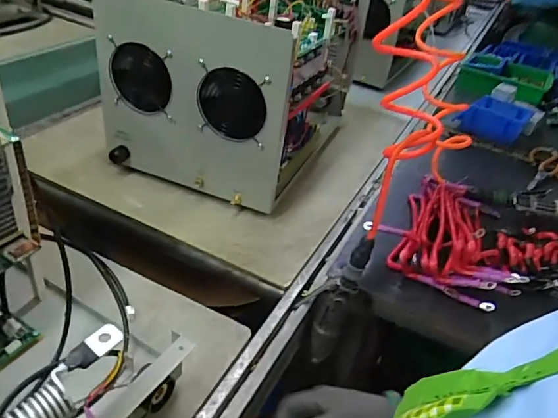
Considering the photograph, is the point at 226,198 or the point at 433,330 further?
the point at 226,198

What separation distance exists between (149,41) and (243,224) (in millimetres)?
312

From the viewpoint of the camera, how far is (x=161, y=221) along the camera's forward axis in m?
0.771

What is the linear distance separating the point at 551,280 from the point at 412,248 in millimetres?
213

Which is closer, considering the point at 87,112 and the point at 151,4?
the point at 151,4

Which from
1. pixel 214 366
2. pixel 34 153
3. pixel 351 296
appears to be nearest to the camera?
pixel 214 366

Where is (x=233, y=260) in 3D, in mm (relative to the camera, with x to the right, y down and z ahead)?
(-68, 77, 722)

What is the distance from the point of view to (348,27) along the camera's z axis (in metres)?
0.994

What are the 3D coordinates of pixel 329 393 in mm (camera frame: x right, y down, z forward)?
(54, 194, 511)

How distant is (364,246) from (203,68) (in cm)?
34.0

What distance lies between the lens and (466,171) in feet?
3.411

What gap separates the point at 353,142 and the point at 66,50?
839mm

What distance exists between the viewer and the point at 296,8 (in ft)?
2.875

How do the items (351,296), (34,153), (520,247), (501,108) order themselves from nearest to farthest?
(351,296)
(520,247)
(34,153)
(501,108)

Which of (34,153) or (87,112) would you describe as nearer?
(34,153)

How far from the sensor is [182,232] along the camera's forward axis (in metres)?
0.757

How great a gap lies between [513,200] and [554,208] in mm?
74

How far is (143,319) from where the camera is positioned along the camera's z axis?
602 mm

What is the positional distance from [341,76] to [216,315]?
2.061ft

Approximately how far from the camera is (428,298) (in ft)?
2.273

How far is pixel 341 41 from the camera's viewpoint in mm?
1000

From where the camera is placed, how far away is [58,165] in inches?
32.72

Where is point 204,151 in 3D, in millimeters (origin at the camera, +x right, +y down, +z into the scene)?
(-119, -92, 773)
